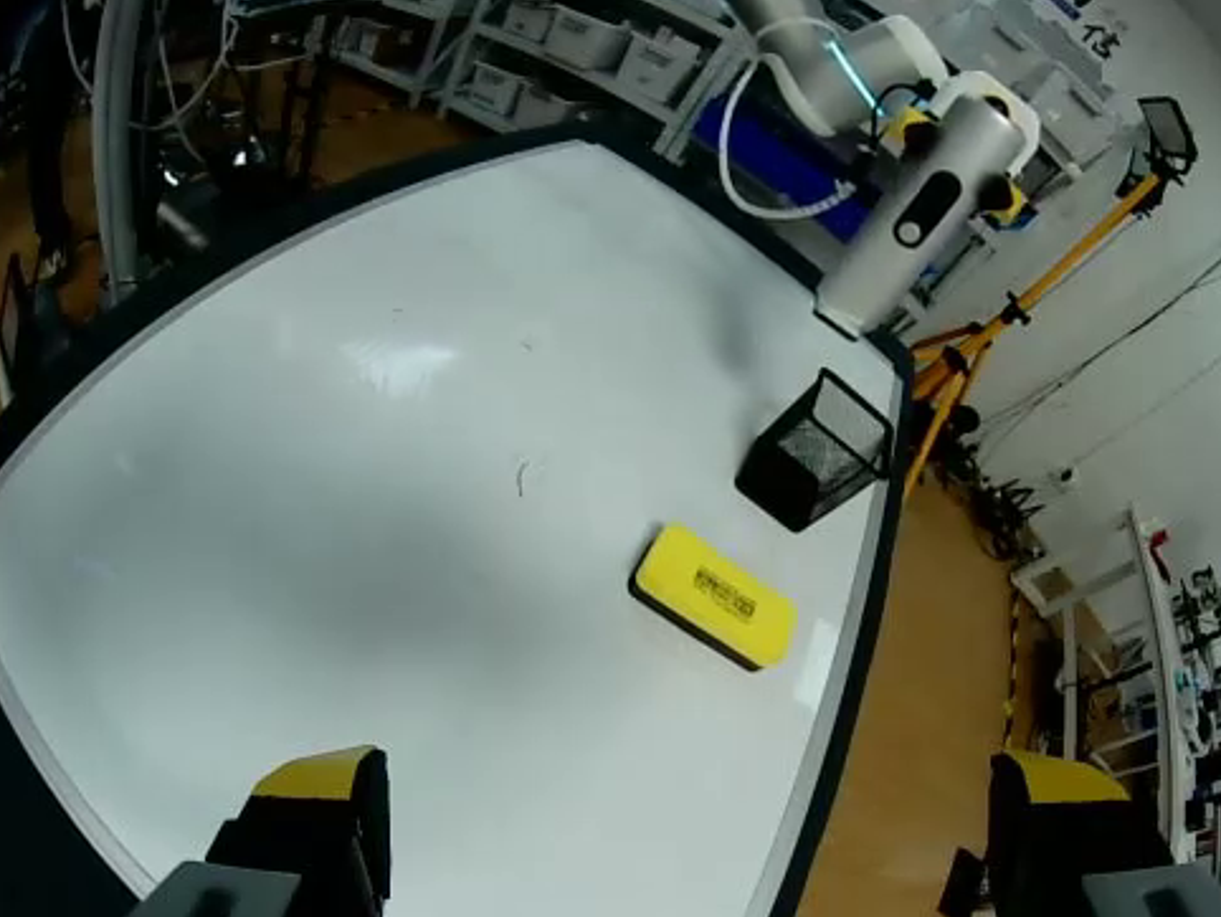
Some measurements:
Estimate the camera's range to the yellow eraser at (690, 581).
33.1 cm.
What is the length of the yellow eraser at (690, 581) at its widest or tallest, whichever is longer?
11.1 cm.
